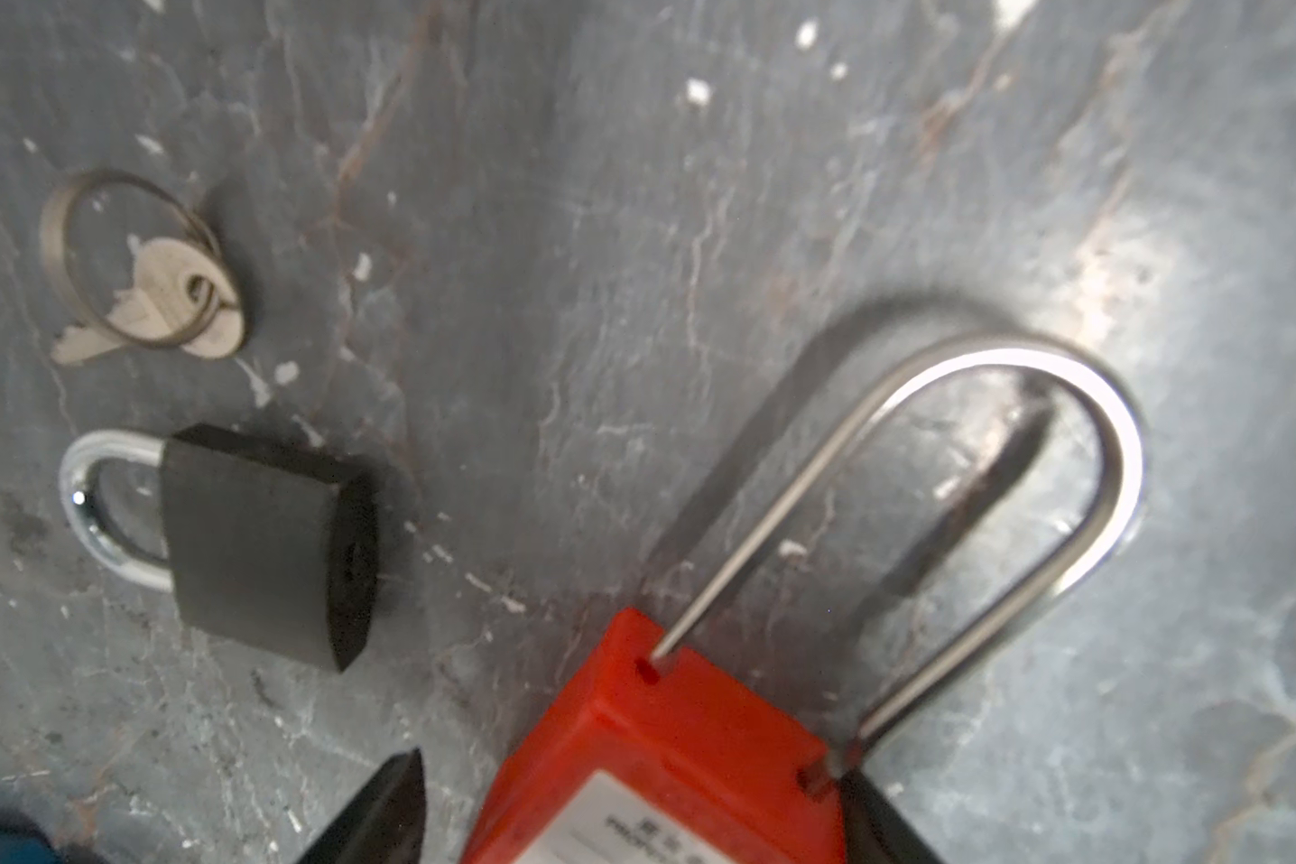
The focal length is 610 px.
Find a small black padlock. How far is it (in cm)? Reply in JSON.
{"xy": [264, 509], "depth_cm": 8.6}
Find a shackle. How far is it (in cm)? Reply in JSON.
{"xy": [1034, 355], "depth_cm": 6.8}
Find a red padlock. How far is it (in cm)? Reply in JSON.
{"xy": [655, 840], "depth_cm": 7.8}
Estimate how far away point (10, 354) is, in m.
0.10
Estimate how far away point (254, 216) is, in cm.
8.3
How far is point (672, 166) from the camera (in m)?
0.07
